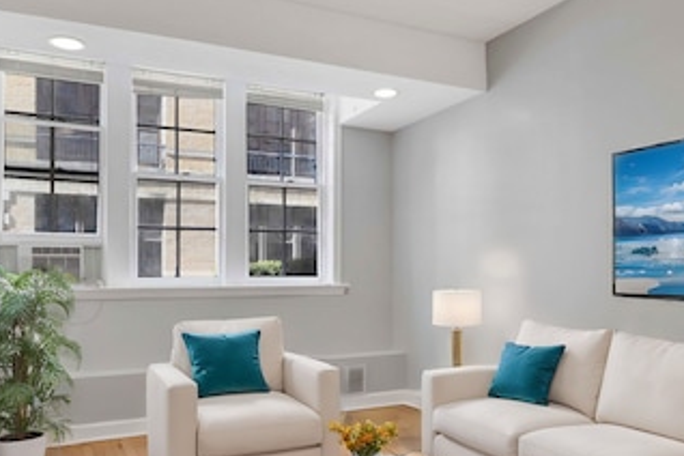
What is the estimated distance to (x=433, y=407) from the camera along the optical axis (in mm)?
3584

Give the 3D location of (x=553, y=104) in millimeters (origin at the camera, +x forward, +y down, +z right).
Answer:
(4160, -797, 1385)

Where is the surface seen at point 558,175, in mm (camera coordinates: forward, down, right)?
(4107, -333, 1406)

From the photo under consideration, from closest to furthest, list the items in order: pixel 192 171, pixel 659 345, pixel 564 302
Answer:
pixel 659 345, pixel 564 302, pixel 192 171

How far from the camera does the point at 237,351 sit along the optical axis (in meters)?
3.69

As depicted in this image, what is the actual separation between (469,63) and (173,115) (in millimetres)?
2335

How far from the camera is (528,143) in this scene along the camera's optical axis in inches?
172

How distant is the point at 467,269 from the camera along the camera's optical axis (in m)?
4.90

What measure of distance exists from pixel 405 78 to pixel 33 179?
2747mm

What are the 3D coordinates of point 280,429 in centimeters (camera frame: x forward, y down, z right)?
(326, 107, -32)

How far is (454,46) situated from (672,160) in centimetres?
187

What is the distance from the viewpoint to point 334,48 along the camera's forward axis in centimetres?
420

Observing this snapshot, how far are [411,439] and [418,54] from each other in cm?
275

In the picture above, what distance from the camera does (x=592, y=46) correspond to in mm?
3893

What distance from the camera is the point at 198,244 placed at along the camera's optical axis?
511 centimetres

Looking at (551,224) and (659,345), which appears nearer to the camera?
(659,345)

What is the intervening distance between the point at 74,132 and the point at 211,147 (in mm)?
1043

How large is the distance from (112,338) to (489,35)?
352cm

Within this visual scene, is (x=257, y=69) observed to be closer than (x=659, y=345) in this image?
No

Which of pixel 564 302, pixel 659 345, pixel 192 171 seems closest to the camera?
pixel 659 345

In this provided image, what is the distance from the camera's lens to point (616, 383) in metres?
3.15

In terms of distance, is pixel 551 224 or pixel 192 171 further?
pixel 192 171

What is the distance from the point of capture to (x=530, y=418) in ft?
10.2
